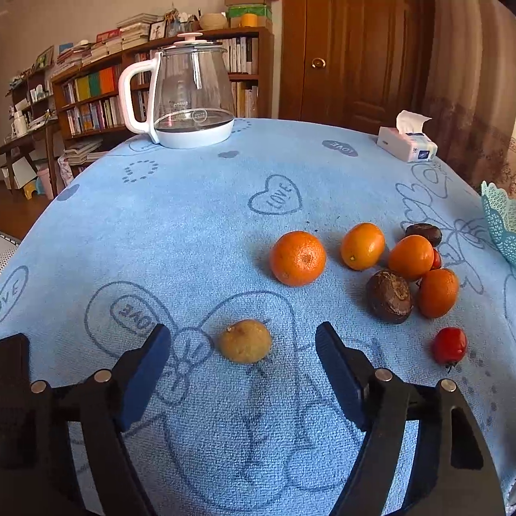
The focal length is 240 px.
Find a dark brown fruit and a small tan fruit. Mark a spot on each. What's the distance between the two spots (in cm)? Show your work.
Dark brown fruit: pixel (389, 297), depth ≈ 14.4 cm
Small tan fruit: pixel (245, 341), depth ≈ 12.5 cm
Offset in the image plane ≈ 10.0 cm
Depth offset = 14.4 - 12.5 = 1.9 cm
Straight-line distance = √(offset in the image plane² + depth offset²) = √(10.0² + 1.9²) = 10.2 cm
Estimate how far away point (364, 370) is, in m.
0.072
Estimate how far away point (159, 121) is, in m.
0.345
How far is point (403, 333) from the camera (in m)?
0.146
